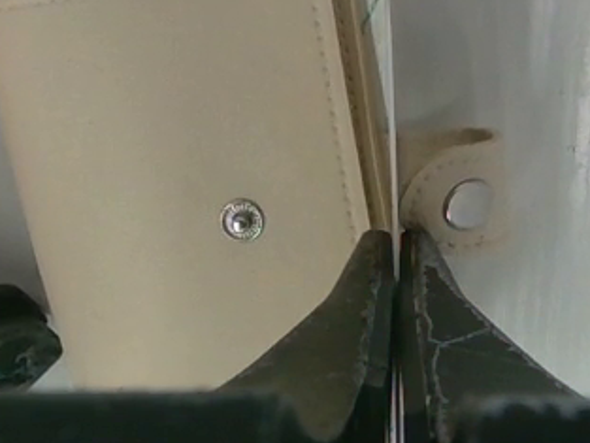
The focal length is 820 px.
Looking at this photo, what's the depth of the spot at 421,27 in inches?

6.3 in

I'm checking: the spot at 57,19 further than 10 in from the camera? Write 1 for yes and 0 for no.

0

I need to know if the spot at 53,16 is closer than 4 in to the camera. Write 1 for yes and 0 for no.

0

I need to know: is the spot at 129,93 over 3 in from the camera? Write 1 for yes and 0 for no.

1

Estimate how far from the lens the spot at 161,170 is. Give it in inches.

6.7 in

